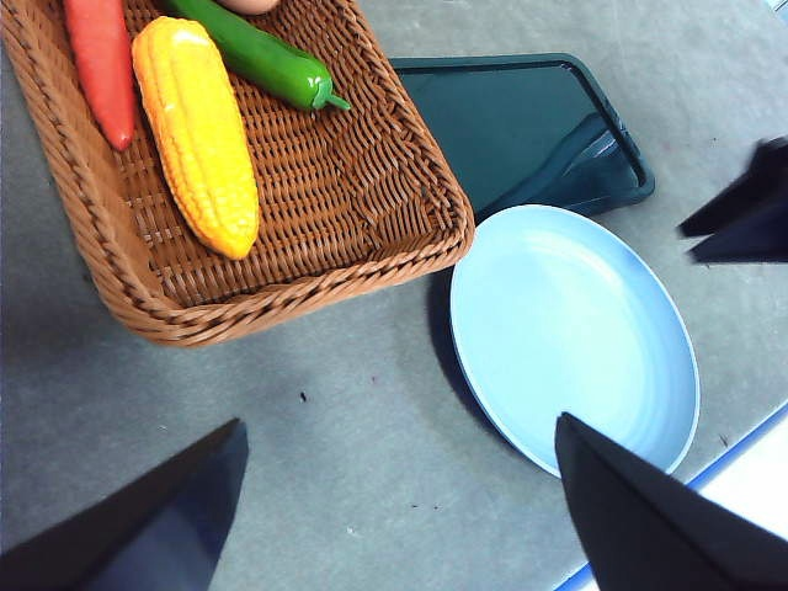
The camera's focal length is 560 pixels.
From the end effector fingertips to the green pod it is 30 cm.
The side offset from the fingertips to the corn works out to 11 cm to the left.
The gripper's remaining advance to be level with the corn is 19 cm.
